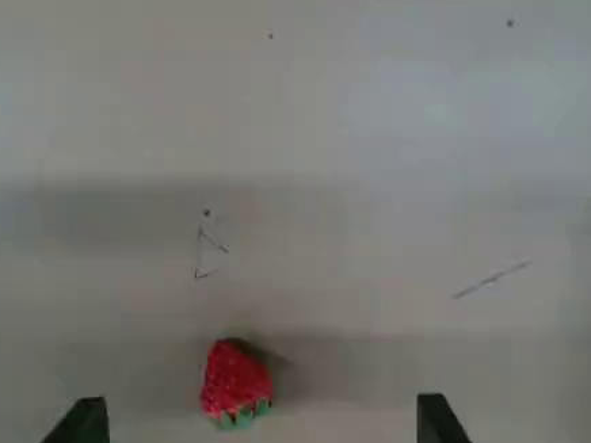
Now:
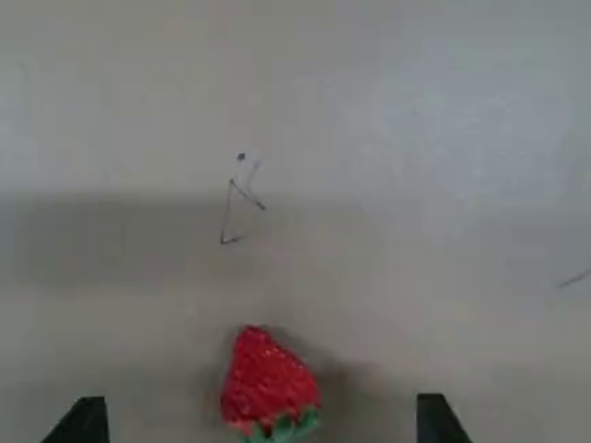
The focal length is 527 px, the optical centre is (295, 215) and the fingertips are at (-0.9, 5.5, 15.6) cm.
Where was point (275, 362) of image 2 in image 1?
[238, 367]
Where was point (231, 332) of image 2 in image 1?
[206, 344]
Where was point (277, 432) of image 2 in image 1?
[239, 418]
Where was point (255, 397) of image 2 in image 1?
[223, 394]
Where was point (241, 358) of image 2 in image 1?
[213, 365]
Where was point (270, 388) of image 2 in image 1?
[235, 386]
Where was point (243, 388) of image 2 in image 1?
[214, 387]
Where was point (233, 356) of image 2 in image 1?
[207, 364]
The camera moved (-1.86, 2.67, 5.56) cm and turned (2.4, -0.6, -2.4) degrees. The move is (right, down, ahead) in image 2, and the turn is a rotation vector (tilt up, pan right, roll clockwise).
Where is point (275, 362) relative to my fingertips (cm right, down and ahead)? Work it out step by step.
In image 1: (238, 367)
Lens distortion: small
Corrected for the turn = (238, 367) rotated by (-2.4, 0.6, 2.4) degrees = (236, 389)
Disparity in x = 236 - 275 = -39 px
Pixels from centre = 236 - 295 = -59 px
Depth = (focal length × move right - pixels from centre × move ahead) / disparity = (527 × (-1.86) - (-59) × 5.56) / (-39) = (-980.22 - (-328.04)) / (-39) = -652.18 / (-39) = 16.7 cm
Right of the camera = (x - centre x) × depth / focal length = (275 - 295) × 16.7 / 527 = -0.6 cm
Down from the camera = (y - centre y) × depth / focal length = (362 - 215) × 16.7 / 527 = 4.7 cm
From the fingertips = (right, down, depth) - fingertips = (-0.6, 4.7, 16.7) - (-0.9, 5.5, 15.6) = (0.3, -0.8, 1.1) cm
Is that point where the fingertips would close? maybe
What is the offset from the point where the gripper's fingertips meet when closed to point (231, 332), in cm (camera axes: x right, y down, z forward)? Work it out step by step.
In image 1: (206, 344)
Lens distortion: small
Corrected for the turn = (206, 344) rotated by (-2.4, 0.6, 2.4) degrees = (205, 364)
Disparity in y = 364 - 332 = 32 px
Pixels from centre = 364 - 215 = 149 px
Depth = (focal length × move down - pixels from centre × move ahead) / disparity = (527 × 2.67 - 149 × 5.56) / 32 = (1407.09 - 828.44) / 32 = 578.65 / 32 = 18.1 cm
Right of the camera = (x - centre x) × depth / focal length = (231 - 295) × 18.1 / 527 = -2.2 cm
Down from the camera = (y - centre y) × depth / focal length = (332 - 215) × 18.1 / 527 = 4.0 cm
From the fingertips = (right, down, depth) - fingertips = (-2.2, 4.0, 18.1) - (-0.9, 5.5, 15.6) = (-1.3, -1.5, 2.5) cm
Is that point where the fingertips would close? no
